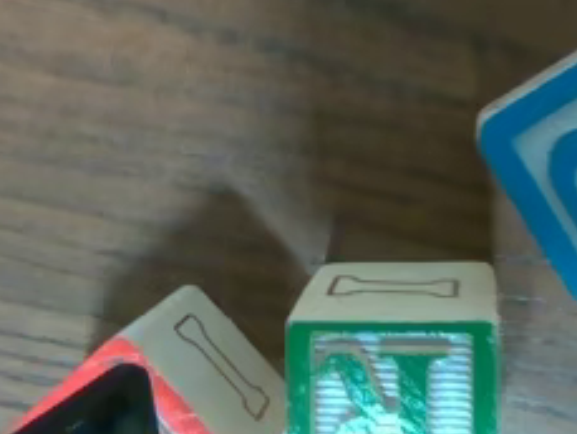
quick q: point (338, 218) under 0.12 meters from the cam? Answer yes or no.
No.

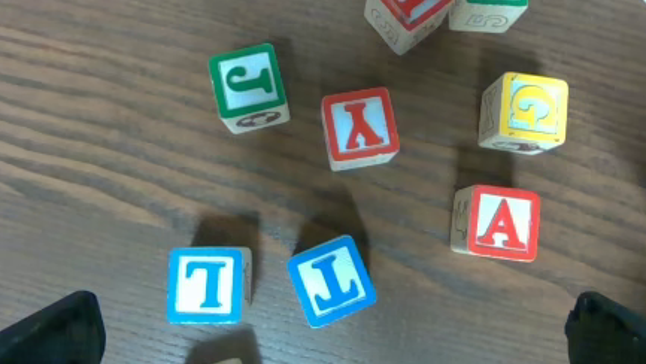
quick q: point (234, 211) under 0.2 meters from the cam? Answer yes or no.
No.

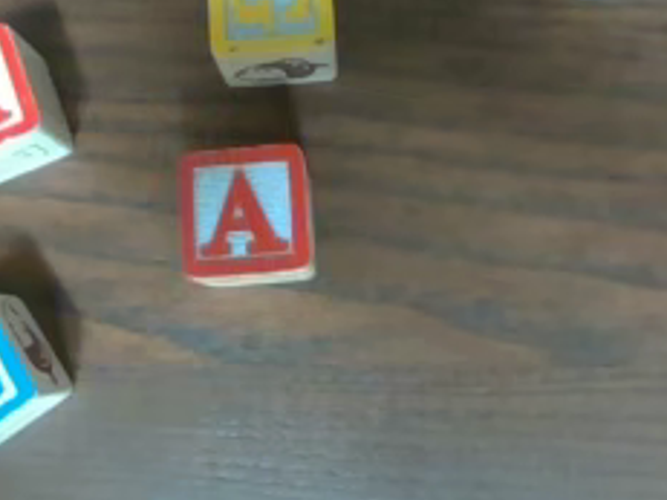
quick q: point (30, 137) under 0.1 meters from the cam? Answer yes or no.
No.

